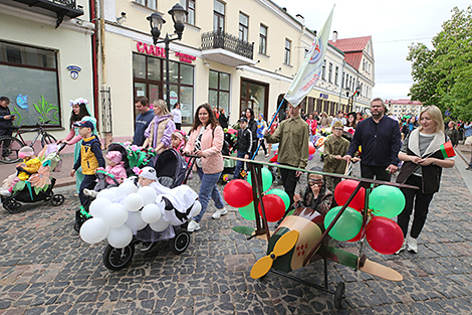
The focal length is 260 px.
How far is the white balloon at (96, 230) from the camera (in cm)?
259.0
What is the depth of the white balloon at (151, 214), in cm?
275.6
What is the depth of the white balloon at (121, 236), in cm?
269.7
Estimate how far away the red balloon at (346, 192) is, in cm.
248.0
